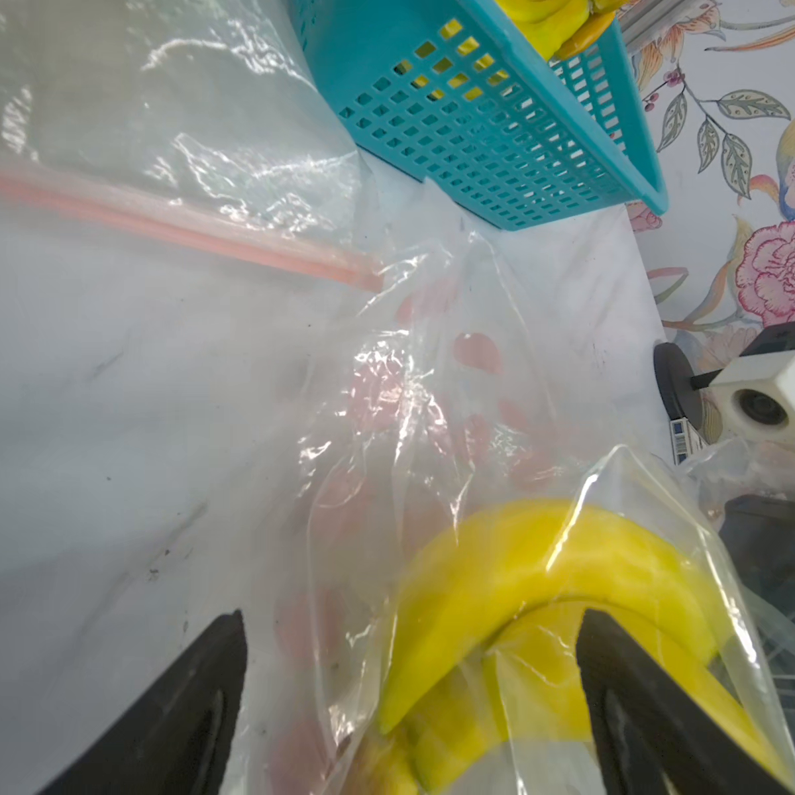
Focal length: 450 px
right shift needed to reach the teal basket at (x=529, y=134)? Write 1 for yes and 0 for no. 1
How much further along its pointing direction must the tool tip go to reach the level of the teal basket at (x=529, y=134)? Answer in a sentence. Moving straight along its axis, the tool tip reaches the level of the teal basket at (x=529, y=134) after 19.8 centimetres.
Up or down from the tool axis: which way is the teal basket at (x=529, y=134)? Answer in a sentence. In the end effector's frame, pointing straight at the teal basket at (x=529, y=134) requires the gripper to move up.
